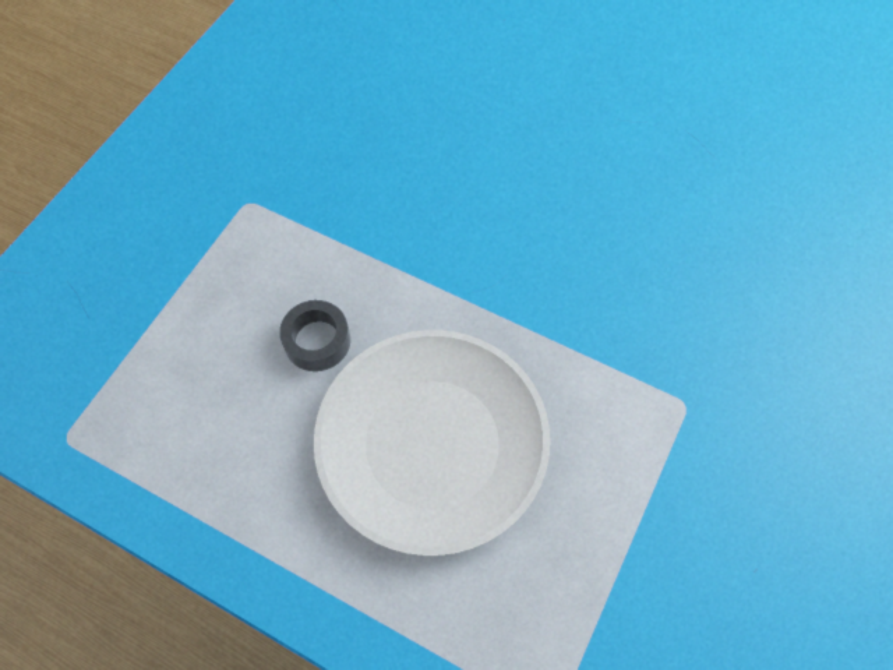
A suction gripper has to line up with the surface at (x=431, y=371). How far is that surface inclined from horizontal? Approximately 24 deg
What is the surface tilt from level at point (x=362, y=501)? Approximately 28 deg
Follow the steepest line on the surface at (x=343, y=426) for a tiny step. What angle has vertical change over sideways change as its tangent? Approximately 27 deg
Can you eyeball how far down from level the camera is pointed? Approximately 64 deg
